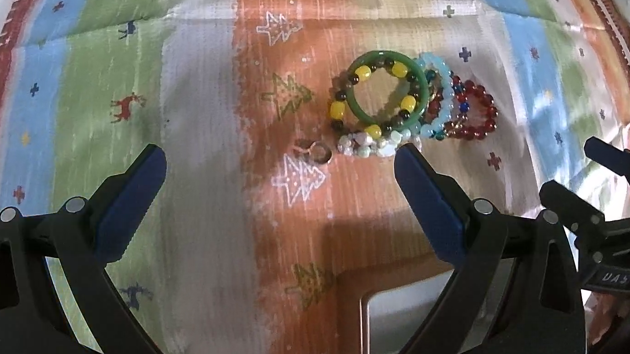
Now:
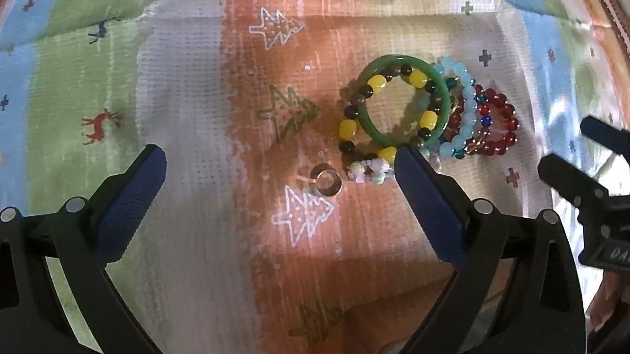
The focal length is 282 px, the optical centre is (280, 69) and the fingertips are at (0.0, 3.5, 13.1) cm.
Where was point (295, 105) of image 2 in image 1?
[294, 90]
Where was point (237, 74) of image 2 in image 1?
[246, 64]
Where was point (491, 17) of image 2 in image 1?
[472, 19]
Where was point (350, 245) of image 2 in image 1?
[341, 211]
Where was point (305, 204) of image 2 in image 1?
[301, 171]
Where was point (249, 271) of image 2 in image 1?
[251, 227]
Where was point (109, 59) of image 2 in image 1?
[137, 51]
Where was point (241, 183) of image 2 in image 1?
[247, 151]
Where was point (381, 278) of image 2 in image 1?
[370, 245]
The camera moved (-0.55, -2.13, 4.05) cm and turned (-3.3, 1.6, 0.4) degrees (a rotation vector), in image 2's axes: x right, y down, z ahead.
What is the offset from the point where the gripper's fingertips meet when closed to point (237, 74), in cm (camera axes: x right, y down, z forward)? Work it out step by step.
In image 1: (246, 64)
Lens distortion: small
With the camera's turn undone = (246, 64) rotated by (3.3, -1.6, -0.4) degrees = (238, 48)
Shift in y = 48 - 74 = -26 px
Pixels from centre = 48 - 69 = -21 px
Depth = (focal length * move down - pixels from centre * move ahead) / shift = (282 * (-2.13) - (-21) * 4.05) / (-26) = (-600.66 - (-85.05)) / (-26) = -515.61 / (-26) = 19.8 cm
Right of the camera = (x - centre x) * depth / focal length = (237 - 280) * 19.8 / 282 = -3.0 cm
Down from the camera = (y - centre y) * depth / focal length = (74 - 69) * 19.8 / 282 = 0.4 cm
Offset = (right, down, depth) - fingertips = (-3.0, 0.4, 19.8) - (0.0, 3.5, 13.1) = (-3.0, -3.1, 6.7) cm
Between the fingers? no
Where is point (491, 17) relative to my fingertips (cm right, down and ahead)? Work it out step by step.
In image 1: (472, 19)
Lens distortion: too large to triangulate
Depth by eye ~ 23.1 cm
Right of the camera ~ 22.1 cm
Down from the camera ~ -5.4 cm
Offset = (right, down, depth) - fingertips = (22.1, -5.4, 23.1) - (0.0, 3.5, 13.1) = (22.1, -8.9, 10.0) cm
Between the fingers? no
